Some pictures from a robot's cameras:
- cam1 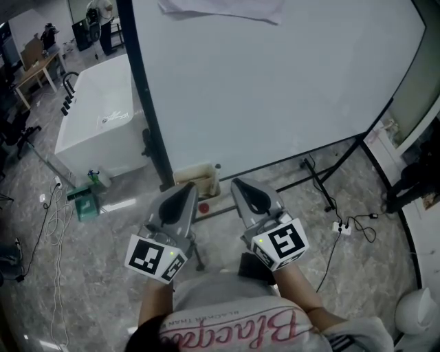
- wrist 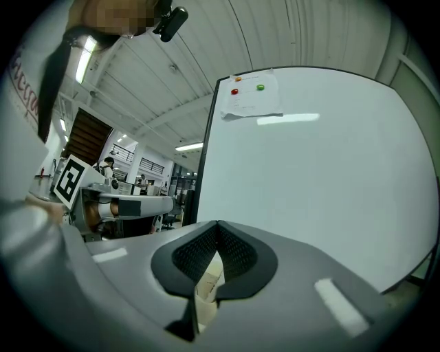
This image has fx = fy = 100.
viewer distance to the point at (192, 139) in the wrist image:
300.4 centimetres
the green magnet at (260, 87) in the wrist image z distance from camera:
30.2 centimetres
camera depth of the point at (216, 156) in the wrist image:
29.4 centimetres
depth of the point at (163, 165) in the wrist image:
344.7 centimetres
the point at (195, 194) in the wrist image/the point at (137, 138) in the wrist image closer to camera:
the point at (195, 194) in the wrist image
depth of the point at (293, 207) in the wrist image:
18.7 centimetres
